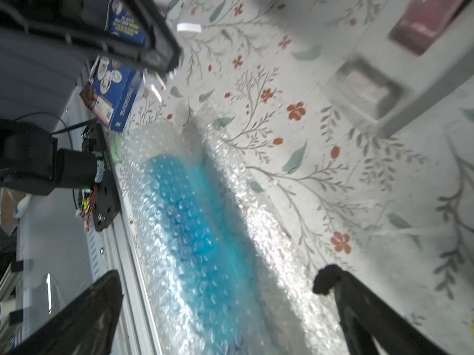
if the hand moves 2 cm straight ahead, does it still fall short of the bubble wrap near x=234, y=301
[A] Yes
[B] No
A

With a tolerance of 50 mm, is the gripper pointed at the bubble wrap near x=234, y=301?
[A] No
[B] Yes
A

